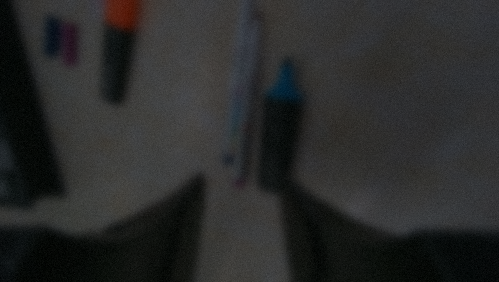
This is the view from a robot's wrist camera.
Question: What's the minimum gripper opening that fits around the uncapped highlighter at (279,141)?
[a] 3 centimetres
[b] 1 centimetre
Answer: a

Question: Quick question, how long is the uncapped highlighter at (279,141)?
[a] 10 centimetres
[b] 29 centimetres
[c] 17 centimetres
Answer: a

